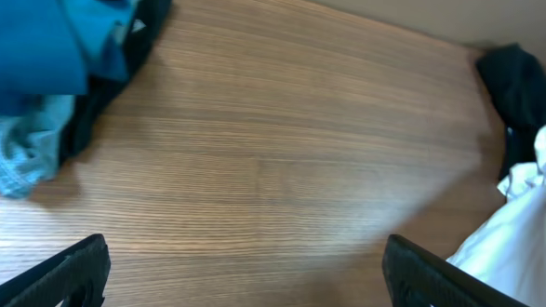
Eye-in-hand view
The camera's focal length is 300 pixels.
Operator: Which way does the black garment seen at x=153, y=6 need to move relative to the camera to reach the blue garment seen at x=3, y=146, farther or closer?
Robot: Closer.
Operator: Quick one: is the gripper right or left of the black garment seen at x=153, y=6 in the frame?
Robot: Right.
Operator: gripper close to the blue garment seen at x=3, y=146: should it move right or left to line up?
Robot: Left.
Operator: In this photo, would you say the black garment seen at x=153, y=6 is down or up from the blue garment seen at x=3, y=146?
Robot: Up.
